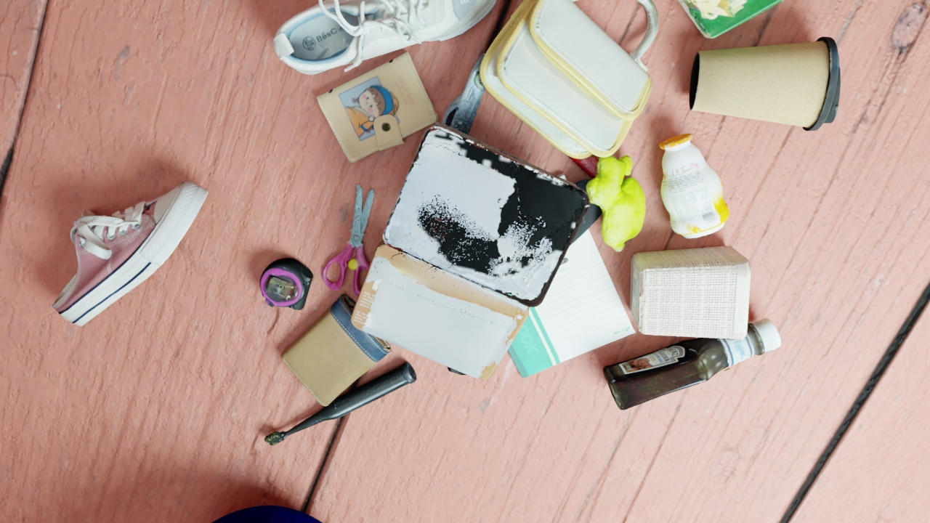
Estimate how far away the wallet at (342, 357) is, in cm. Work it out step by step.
Edge pixels: (284, 363), (355, 303)
Physical size ~ 11.3 cm
Size in the image = sqrt((355 - 284)**2 + (363 - 303)**2) = 93 px
Focal length ~ 670 px
Distance = focal length * physical size / size in the image = 670 * 11.3 / 93 = 81.4 cm
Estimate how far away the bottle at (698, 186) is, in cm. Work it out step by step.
Edge pixels: (676, 136), (703, 236)
Physical size ~ 11.3 cm
Size in the image = sqrt((703 - 676)**2 + (236 - 136)**2) = 104 px
Distance = focal length * physical size / size in the image = 670 * 11.3 / 104 = 72.8 cm
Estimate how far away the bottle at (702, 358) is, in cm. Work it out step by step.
Edge pixels: (609, 390), (778, 334)
Physical size ~ 20.4 cm
Size in the image = sqrt((778 - 609)**2 + (390 - 334)**2) = 178 px
Distance = focal length * physical size / size in the image = 670 * 20.4 / 178 = 76.8 cm
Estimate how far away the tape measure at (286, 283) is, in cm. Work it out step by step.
Edge pixels: (259, 283), (311, 283)
Physical size ~ 6.1 cm
Size in the image = 311 - 259 = 52 px
Distance = focal length * physical size / size in the image = 670 * 6.1 / 52 = 78.6 cm
